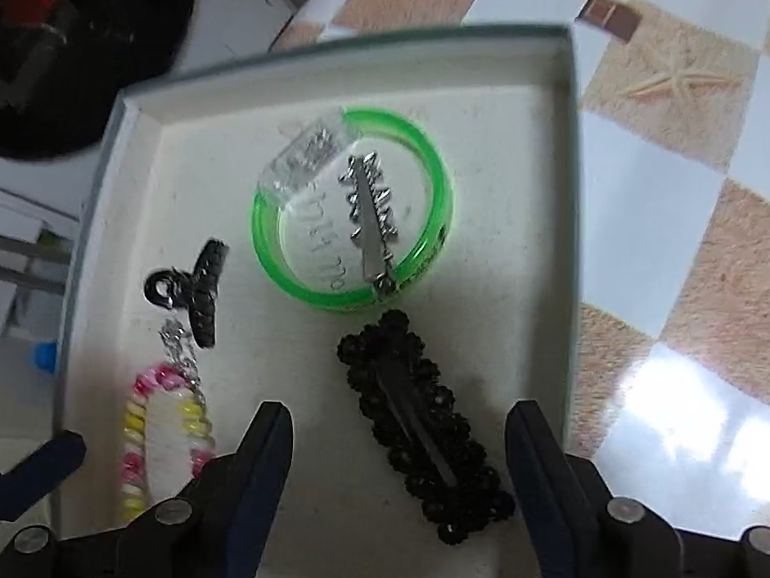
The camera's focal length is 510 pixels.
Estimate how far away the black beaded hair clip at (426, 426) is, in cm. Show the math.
Actual span: about 2.6 cm
Opposite edges: (388, 448), (454, 411)
Span in the image = sqrt((454 - 388)^2 + (448 - 411)^2) = 76 px
Distance = focal length * actual span / span in the image = 510 * 2.6 / 76 = 17.4 cm
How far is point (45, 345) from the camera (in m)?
0.715
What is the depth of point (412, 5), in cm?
21.0
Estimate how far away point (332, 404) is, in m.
0.179
